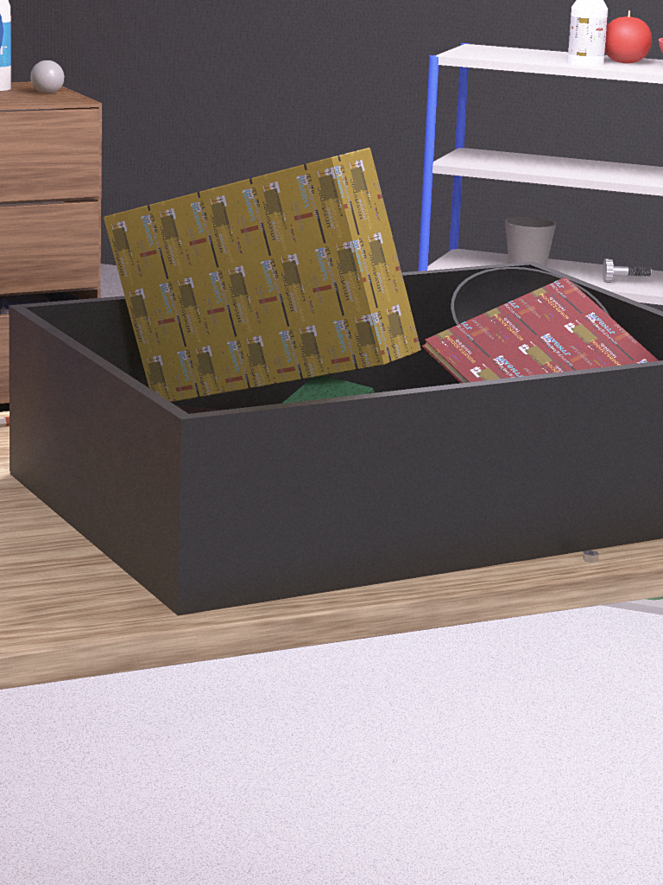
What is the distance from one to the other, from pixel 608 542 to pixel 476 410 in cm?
20.9

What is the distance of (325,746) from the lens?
3.113m

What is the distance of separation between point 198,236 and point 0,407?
1828 millimetres

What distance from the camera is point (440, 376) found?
2.331 metres

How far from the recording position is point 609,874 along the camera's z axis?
2785 millimetres

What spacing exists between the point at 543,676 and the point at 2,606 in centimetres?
170.4

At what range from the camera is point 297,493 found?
5.979ft

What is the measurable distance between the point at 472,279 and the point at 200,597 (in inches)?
21.11

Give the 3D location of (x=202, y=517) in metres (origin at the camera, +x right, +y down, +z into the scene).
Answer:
(-0.106, 0.061, 1.785)

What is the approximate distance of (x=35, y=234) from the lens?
3627 mm

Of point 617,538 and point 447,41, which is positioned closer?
point 617,538

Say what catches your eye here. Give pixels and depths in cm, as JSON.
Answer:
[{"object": "box", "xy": [264, 280], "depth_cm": 198.7}]

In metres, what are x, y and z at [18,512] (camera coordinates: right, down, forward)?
(-0.292, 0.066, 2.028)

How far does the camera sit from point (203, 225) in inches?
79.36

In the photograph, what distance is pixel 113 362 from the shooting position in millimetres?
2141

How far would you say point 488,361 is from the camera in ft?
6.686

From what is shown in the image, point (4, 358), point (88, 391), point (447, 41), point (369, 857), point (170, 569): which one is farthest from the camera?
point (447, 41)

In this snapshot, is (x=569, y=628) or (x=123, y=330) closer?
(x=123, y=330)
